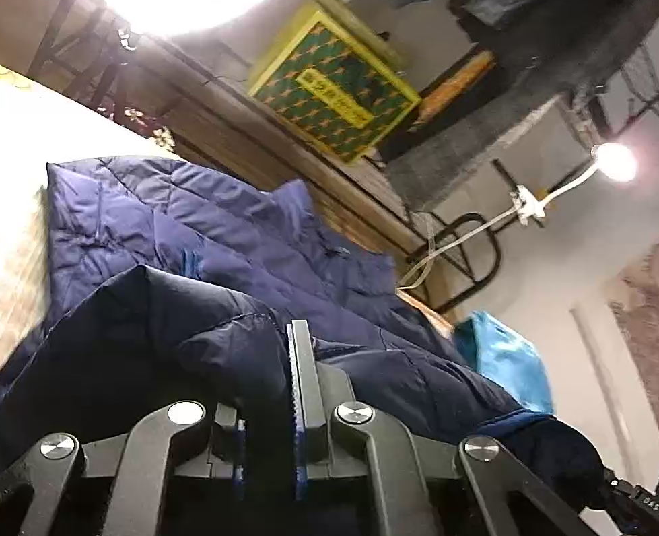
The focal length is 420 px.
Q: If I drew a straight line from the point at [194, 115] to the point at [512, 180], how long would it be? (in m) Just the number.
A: 0.961
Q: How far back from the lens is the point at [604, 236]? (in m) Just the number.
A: 1.390
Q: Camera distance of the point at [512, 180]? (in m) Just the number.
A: 1.170
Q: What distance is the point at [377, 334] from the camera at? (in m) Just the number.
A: 0.505
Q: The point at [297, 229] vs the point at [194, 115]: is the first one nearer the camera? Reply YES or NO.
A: YES
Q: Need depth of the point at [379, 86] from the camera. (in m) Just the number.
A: 0.884
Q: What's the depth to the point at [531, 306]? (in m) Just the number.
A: 1.560
